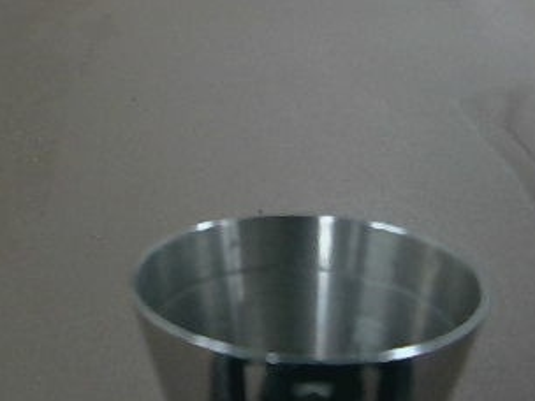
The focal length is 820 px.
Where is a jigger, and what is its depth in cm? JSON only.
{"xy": [271, 363], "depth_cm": 15.7}
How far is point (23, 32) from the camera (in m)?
0.429
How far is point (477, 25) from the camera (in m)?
0.511
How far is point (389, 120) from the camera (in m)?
0.411
